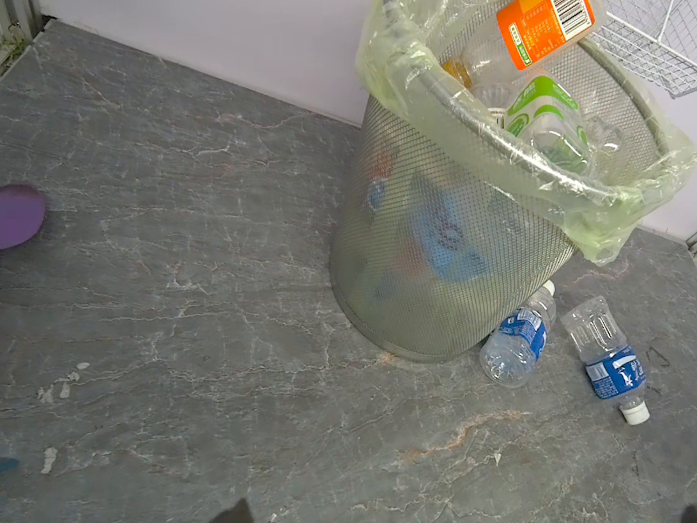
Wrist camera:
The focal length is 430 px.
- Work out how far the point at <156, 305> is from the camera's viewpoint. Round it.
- 45 cm.
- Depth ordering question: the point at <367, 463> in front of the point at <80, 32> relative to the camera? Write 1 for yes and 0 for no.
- 1
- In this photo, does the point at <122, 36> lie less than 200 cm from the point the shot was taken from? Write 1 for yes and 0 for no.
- 1
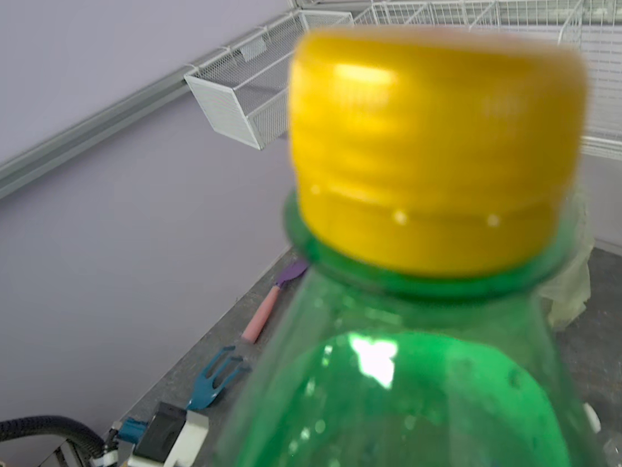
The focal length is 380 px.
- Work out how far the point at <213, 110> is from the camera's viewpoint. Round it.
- 66 cm.
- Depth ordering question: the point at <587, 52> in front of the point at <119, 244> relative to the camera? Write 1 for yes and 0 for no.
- 1
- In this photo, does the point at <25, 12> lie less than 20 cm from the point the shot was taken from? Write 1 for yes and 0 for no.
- 0
